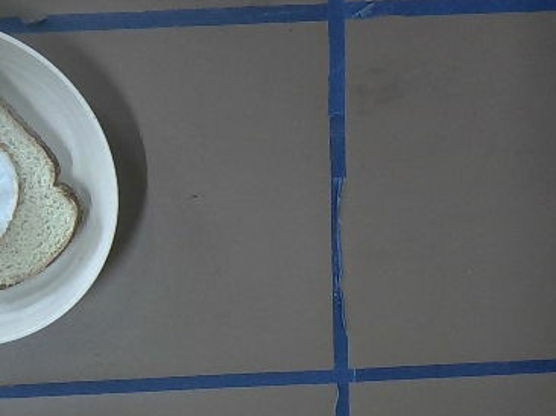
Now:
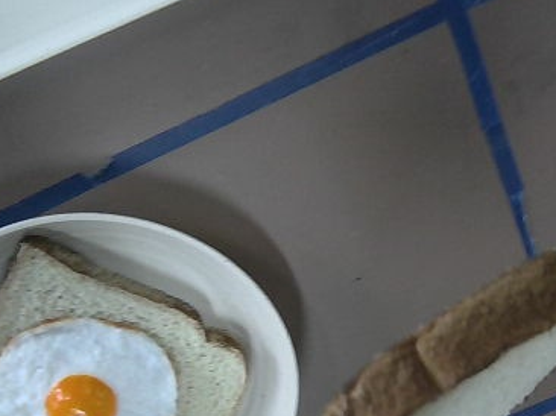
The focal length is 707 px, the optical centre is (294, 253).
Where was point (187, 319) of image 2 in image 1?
[47, 159]
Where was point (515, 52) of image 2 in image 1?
[370, 66]
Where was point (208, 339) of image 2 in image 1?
[56, 184]
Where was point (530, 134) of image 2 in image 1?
[363, 134]
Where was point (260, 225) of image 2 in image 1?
[136, 117]
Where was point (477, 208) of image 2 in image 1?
[306, 177]
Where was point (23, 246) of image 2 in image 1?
out of view
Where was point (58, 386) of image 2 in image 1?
out of view
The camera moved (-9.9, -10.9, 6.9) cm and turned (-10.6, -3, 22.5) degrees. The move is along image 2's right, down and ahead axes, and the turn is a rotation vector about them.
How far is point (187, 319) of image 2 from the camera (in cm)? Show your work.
Match in image 1: (47, 159)
Lens distortion: small
Without the rotation = (47, 159) rotated by (10.6, 3, -22.5) degrees = (38, 125)
Parallax in y = 125 − 319 = -194 px
Pixels from centre = 125 − 253 = -128 px
Depth = (focal length × move down − pixels from centre × move ahead) ÷ parallax = (707 × (-10.9) − (-128) × 6.9) ÷ (-194) = (-7706.3 − (-883.2)) ÷ (-194) = -6823.1 ÷ (-194) = 35.2 cm
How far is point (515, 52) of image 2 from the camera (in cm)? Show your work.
Match in image 1: (370, 66)
Lens distortion: small
Without the rotation = (370, 66) rotated by (10.6, 3, -22.5) degrees = (303, -105)
Parallax in x = 303 − 515 = -212 px
Pixels from centre = 303 − 294 = 9 px
Depth = (focal length × move right − pixels from centre × move ahead) ÷ parallax = (707 × (-9.9) − 9 × 6.9) ÷ (-212) = (-6999.3 − 62.1) ÷ (-212) = -7061.4 ÷ (-212) = 33.3 cm
